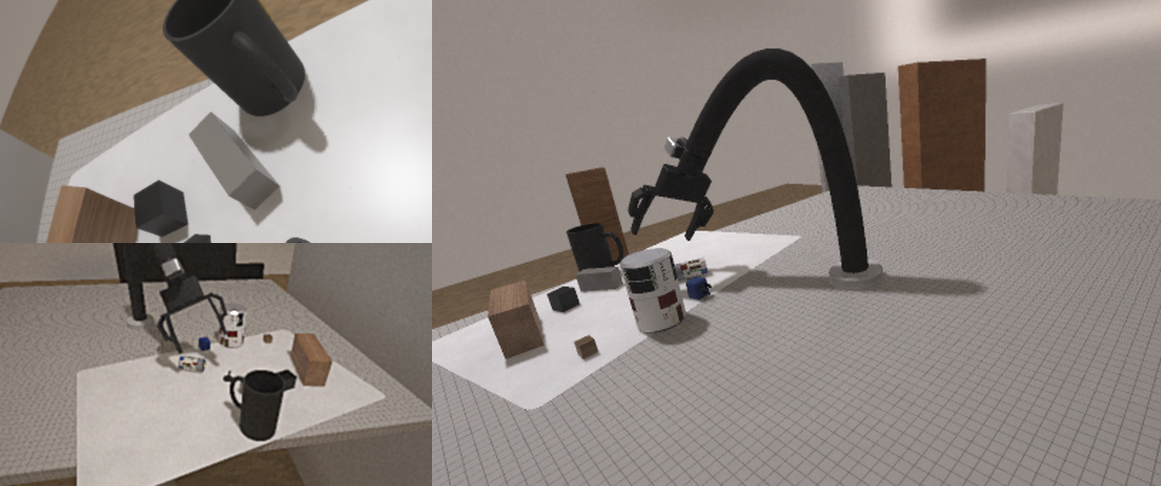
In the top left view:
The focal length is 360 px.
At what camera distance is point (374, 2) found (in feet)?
0.986

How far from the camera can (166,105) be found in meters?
0.407

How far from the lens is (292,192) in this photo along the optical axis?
0.856 feet

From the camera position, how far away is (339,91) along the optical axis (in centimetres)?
27.7

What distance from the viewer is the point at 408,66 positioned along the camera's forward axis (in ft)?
0.817

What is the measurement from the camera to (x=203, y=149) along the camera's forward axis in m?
0.285

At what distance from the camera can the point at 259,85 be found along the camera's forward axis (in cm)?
27.8

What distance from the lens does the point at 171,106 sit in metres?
0.401
